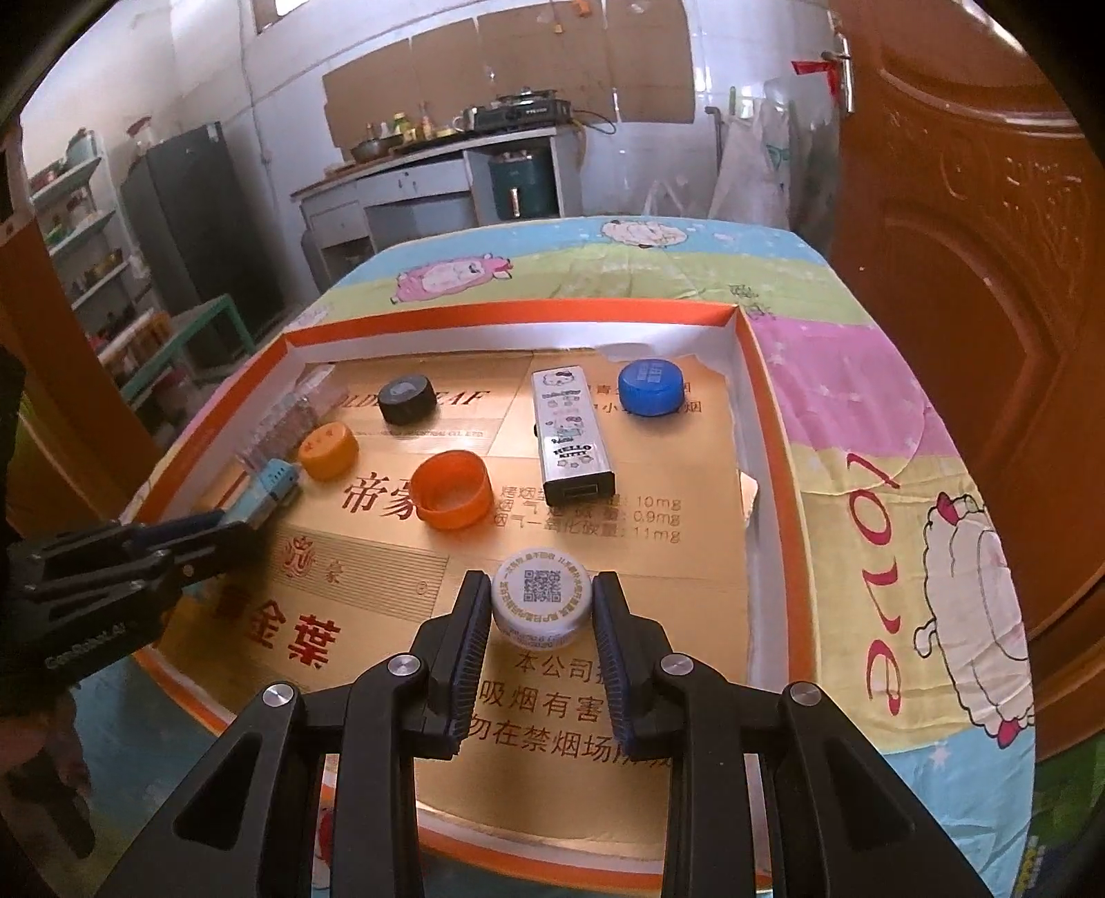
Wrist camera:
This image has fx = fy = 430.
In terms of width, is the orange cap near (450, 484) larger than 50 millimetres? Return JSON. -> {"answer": false}
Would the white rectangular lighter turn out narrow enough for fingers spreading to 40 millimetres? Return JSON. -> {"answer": true}
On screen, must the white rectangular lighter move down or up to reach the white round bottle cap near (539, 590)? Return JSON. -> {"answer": "down"}
